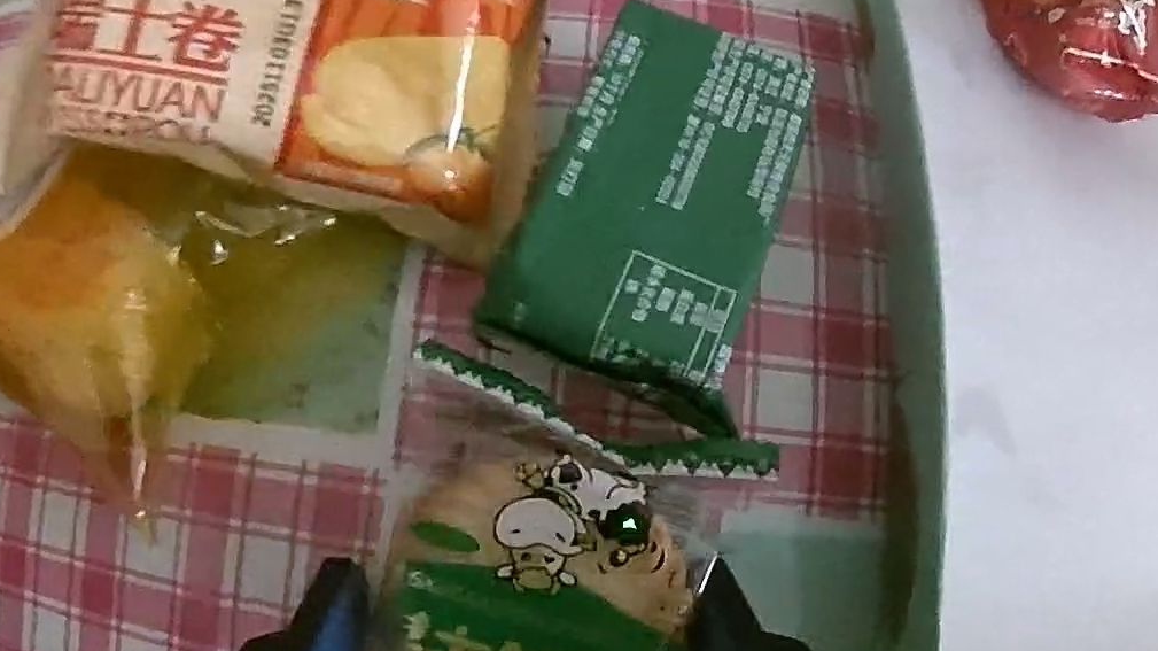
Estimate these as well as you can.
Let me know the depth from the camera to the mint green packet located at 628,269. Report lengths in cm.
Depth: 11.2 centimetres.
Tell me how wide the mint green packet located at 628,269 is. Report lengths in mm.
Roughly 41 millimetres.
